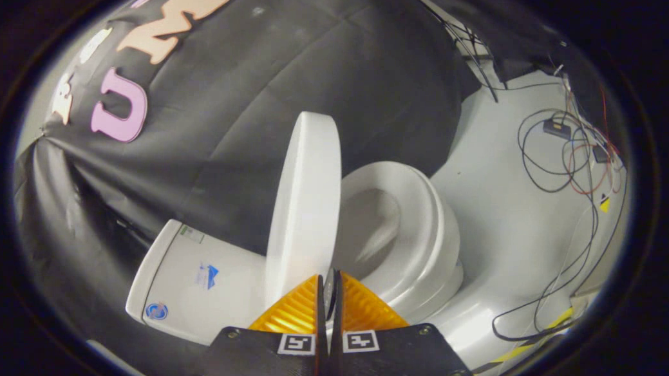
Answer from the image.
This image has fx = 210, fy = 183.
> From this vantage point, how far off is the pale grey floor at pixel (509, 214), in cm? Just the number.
41.8
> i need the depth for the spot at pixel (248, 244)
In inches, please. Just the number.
33.9
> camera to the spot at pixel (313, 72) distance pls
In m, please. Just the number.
0.521
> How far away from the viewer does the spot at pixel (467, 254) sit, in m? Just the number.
0.469
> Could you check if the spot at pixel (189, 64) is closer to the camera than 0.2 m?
no
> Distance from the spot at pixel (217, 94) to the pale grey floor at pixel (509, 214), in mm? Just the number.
917
